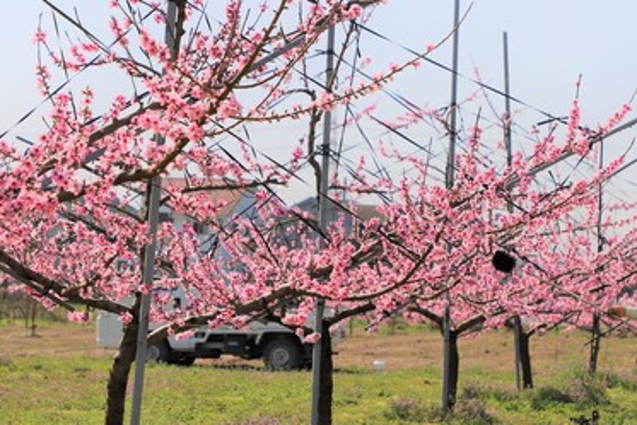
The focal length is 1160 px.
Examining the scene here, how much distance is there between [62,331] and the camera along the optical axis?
4333 centimetres

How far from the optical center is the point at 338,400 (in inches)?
759

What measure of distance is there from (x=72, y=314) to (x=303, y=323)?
240cm

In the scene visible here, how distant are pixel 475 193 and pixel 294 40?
3.83 m

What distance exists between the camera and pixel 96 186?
554cm

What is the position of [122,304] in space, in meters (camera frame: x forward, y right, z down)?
(9.74, -1.65, 0.77)

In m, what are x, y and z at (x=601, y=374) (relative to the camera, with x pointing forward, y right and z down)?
(23.19, 5.67, 3.25)

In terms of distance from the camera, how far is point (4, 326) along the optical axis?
45.2 meters

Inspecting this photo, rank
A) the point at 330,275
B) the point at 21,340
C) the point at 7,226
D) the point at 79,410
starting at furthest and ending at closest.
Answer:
the point at 21,340, the point at 79,410, the point at 330,275, the point at 7,226

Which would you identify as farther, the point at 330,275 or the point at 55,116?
the point at 330,275

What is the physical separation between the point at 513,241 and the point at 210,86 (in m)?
7.18

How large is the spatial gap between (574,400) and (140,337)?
11.1 m

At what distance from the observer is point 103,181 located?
566cm

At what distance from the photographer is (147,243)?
8.87 metres

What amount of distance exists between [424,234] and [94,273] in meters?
2.90

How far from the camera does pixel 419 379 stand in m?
25.0

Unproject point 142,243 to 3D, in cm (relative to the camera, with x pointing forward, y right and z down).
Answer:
(942, -143, 25)

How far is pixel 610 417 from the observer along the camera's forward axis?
15.8 meters

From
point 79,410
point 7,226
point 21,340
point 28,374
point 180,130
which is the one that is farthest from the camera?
point 21,340

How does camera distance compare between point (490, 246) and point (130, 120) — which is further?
point (490, 246)

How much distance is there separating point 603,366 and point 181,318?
75.2ft

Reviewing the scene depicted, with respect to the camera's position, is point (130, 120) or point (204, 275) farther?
point (204, 275)

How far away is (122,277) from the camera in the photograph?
9.75 meters
